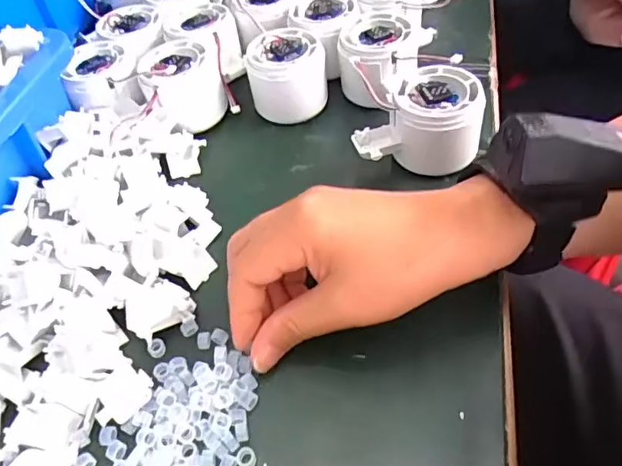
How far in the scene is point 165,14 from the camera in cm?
44.5

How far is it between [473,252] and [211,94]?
0.779ft

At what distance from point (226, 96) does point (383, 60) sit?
0.121 meters

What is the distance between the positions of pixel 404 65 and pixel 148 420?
0.920 ft

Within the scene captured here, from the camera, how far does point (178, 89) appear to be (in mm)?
388

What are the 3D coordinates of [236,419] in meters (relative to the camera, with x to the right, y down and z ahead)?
(-0.036, 0.090, 0.263)

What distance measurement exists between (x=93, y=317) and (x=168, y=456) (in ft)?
0.292

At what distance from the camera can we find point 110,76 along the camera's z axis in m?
0.395

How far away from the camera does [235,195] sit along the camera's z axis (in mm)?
393

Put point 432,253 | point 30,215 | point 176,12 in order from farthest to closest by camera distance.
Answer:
1. point 176,12
2. point 30,215
3. point 432,253

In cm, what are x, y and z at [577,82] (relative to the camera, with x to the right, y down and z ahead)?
(32.8, -18.6, 66.7)

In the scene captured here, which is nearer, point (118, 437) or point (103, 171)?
point (118, 437)

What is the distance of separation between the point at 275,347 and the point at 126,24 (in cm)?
31.5

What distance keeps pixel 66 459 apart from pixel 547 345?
386mm

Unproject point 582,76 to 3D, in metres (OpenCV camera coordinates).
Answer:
(0.334, -0.193, 0.668)

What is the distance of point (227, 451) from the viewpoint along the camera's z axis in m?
0.255

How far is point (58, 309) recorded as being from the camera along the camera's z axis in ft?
0.942

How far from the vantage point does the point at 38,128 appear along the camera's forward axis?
1.151 feet

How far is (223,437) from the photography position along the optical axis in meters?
0.259

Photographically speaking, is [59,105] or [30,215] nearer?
[30,215]

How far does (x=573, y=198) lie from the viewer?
0.789ft

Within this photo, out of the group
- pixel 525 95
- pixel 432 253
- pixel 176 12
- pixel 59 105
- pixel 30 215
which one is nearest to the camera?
pixel 432 253

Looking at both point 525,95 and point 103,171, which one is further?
point 525,95
